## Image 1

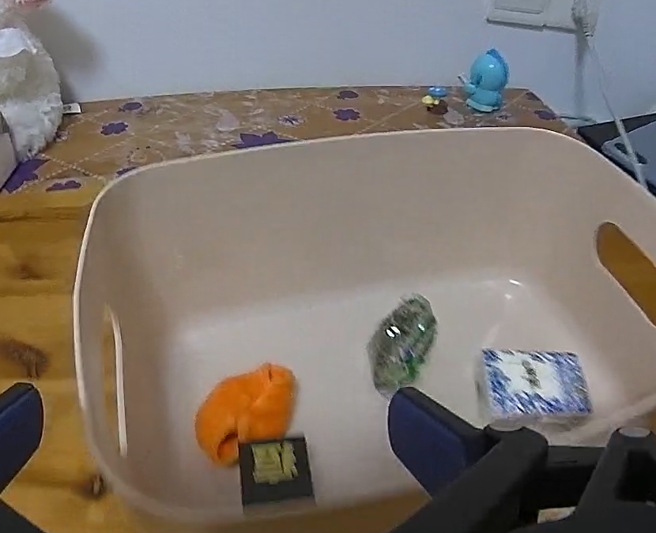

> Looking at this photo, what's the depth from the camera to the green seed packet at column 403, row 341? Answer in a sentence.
The green seed packet at column 403, row 341 has a depth from the camera of 12.7in.
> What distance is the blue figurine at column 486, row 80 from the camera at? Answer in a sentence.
The estimated depth of the blue figurine at column 486, row 80 from the camera is 24.9in.
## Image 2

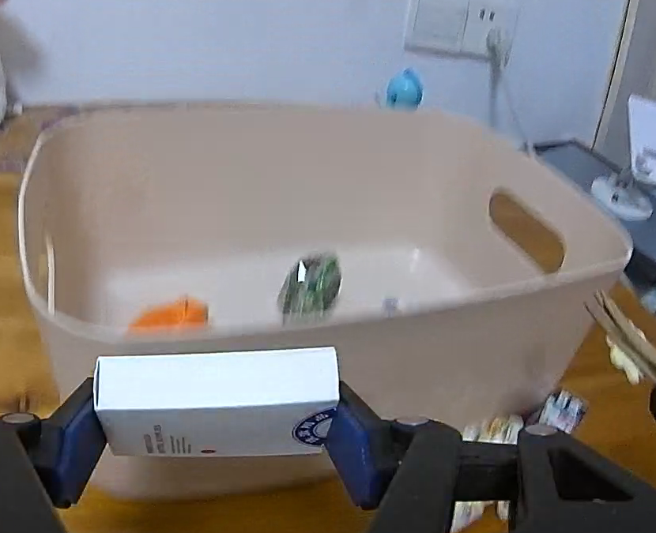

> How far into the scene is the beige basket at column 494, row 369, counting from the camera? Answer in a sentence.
Looking through the camera, the beige basket at column 494, row 369 is about 10.4in away.
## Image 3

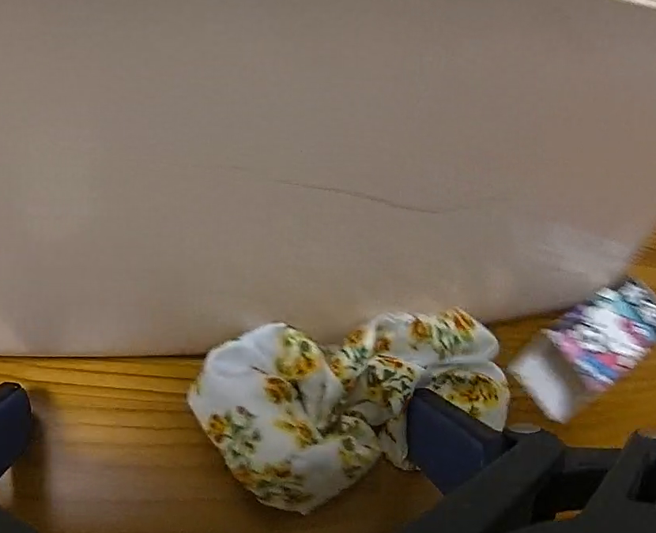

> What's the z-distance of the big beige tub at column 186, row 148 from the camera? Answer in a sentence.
In this image, the depth of the big beige tub at column 186, row 148 is roughly 3.6in.
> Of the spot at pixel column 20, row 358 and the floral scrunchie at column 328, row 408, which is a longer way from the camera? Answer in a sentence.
For the spot at pixel column 20, row 358 versus the floral scrunchie at column 328, row 408, the deeper object is the spot at pixel column 20, row 358.
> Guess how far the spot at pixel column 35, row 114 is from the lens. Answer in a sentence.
From the lens, the spot at pixel column 35, row 114 is about 3.1in away.
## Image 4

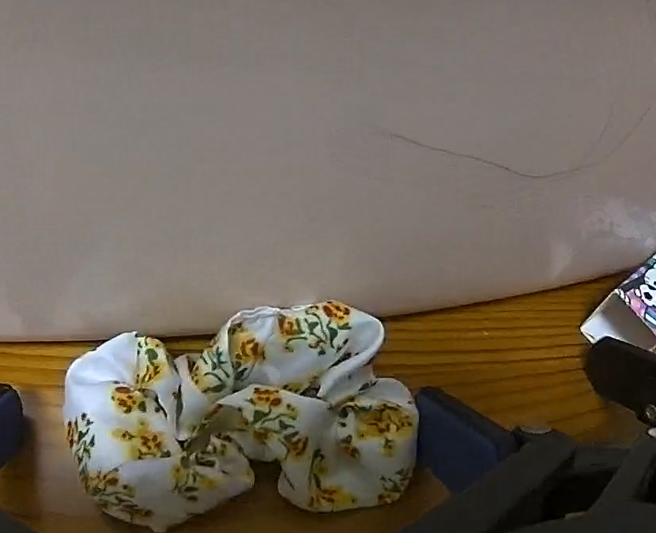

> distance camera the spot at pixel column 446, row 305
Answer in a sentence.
From the lens, the spot at pixel column 446, row 305 is about 6.8in away.
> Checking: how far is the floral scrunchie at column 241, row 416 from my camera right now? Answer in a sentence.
The picture puts the floral scrunchie at column 241, row 416 at a depth of 4.9in.
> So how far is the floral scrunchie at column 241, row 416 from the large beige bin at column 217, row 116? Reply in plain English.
Straight-line distance, the floral scrunchie at column 241, row 416 to the large beige bin at column 217, row 116: 2.6in.
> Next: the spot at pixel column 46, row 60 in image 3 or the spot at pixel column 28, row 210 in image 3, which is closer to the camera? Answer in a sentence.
The spot at pixel column 46, row 60 in image 3 and the spot at pixel column 28, row 210 in image 3 differ in depth, and the closer of them is the spot at pixel column 46, row 60 in image 3.
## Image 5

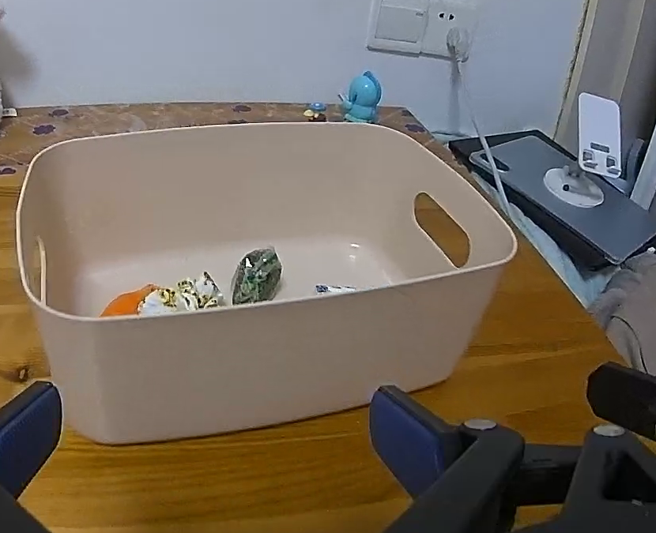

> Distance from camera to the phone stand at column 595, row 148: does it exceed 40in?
No.
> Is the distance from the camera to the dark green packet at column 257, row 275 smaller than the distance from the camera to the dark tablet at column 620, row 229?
Yes.
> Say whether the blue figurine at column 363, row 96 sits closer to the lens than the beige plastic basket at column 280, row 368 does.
No.
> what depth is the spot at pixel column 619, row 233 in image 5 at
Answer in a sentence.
The spot at pixel column 619, row 233 in image 5 has a depth from the camera of 29.5in.
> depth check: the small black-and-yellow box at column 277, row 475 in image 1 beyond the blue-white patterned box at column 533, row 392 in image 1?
No.
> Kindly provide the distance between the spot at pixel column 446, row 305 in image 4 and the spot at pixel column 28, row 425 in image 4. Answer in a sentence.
The spot at pixel column 446, row 305 in image 4 and the spot at pixel column 28, row 425 in image 4 sit about 4.8in from each other.
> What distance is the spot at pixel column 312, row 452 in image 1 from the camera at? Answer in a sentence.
The depth of the spot at pixel column 312, row 452 in image 1 is 11.9in.
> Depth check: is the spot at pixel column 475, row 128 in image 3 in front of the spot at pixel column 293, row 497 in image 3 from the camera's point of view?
Yes.
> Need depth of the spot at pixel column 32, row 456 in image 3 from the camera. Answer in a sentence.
The depth at the spot at pixel column 32, row 456 in image 3 is 5.3in.
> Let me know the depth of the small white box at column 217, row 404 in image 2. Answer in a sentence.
The small white box at column 217, row 404 in image 2 sits 4.9in from the camera.
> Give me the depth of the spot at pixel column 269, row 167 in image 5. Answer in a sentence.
From where the picture was taken, the spot at pixel column 269, row 167 in image 5 is about 18.4in away.
